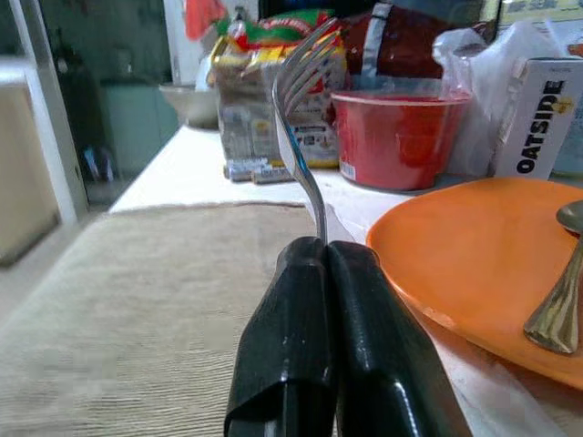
Question: I want the depth gap: how far behind the point at <448, 88> is the point at <345, 21> (inches)?
Answer: 3.6 inches

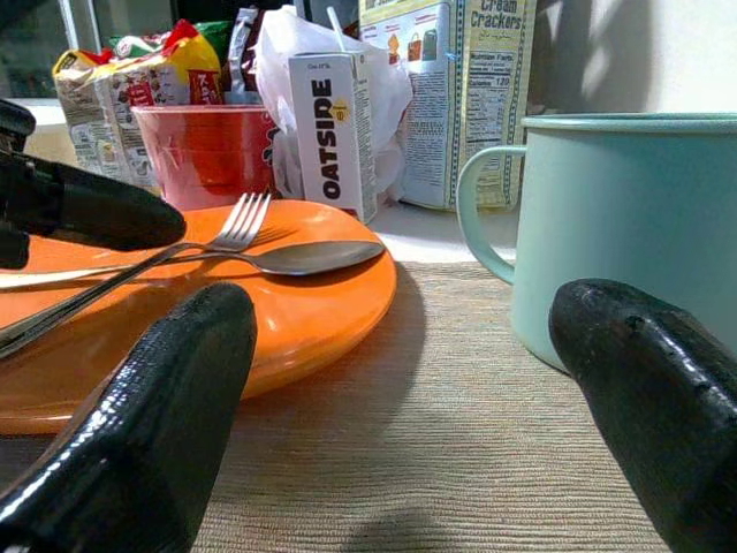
Question: I want the depth gap: how far behind the point at <669, 410> is the point at <287, 184> (inches)?
Answer: 11.4 inches

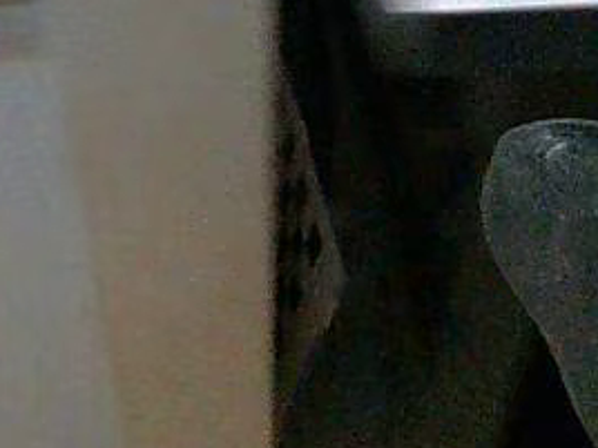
Question: I want the depth gap: how far behind the point at <105, 143> is the point at <266, 333> (inches)?
Answer: 4.0 inches

